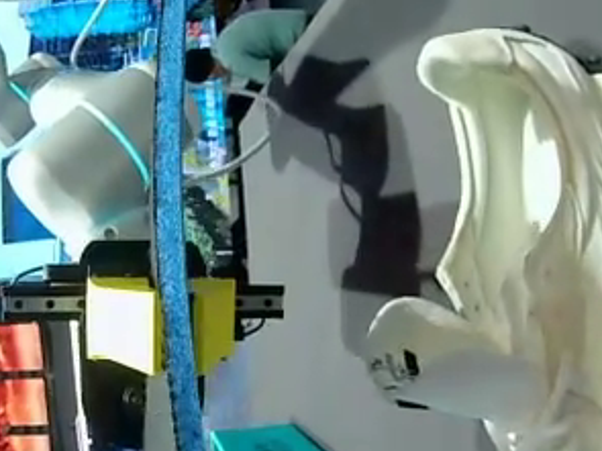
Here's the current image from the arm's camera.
the spot at (460, 23) z-depth = 13 inches.
nearest pick (the spot at (507, 211), the spot at (296, 190)) = The spot at (507, 211).
the spot at (109, 333) camera depth = 4 inches.
camera depth of the spot at (268, 262) = 32 inches.
far object the spot at (278, 386) vs the spot at (5, 354) = The spot at (5, 354).
3D dist the spot at (460, 23) to the spot at (278, 386) = 26 inches.
